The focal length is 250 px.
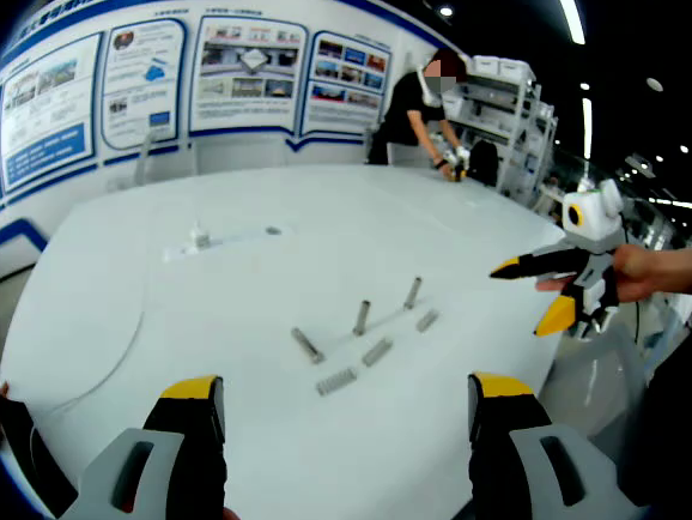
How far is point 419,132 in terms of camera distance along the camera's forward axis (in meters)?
1.339

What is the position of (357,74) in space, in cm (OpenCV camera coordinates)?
(12.2, -186.5, 207.2)

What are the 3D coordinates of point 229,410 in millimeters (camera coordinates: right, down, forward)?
(-127, 164, 221)

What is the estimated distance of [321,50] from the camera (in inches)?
68.20

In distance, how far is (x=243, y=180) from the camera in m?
0.860

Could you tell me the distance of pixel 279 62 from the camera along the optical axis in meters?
1.620

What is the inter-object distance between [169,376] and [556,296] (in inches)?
33.04

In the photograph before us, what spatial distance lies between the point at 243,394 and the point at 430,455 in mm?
220

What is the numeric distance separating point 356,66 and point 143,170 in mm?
2125

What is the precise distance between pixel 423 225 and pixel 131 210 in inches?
35.35

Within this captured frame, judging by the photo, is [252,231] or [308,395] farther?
[252,231]

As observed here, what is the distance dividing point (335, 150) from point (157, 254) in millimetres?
2368

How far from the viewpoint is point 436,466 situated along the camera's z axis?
0.193m

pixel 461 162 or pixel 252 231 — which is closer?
pixel 252 231

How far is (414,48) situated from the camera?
217.1 cm

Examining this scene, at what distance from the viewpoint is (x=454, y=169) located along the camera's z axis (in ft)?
4.689

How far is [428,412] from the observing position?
0.833 ft

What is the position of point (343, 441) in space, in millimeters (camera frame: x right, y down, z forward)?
(-2, 189, 217)

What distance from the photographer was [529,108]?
218.5 centimetres

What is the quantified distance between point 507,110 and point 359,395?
163.66 inches

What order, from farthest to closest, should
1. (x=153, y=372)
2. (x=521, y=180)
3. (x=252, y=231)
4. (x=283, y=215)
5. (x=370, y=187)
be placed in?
(x=521, y=180)
(x=370, y=187)
(x=283, y=215)
(x=252, y=231)
(x=153, y=372)

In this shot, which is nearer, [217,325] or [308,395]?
[308,395]

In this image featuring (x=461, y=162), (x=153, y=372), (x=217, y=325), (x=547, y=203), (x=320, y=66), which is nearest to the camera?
(x=153, y=372)
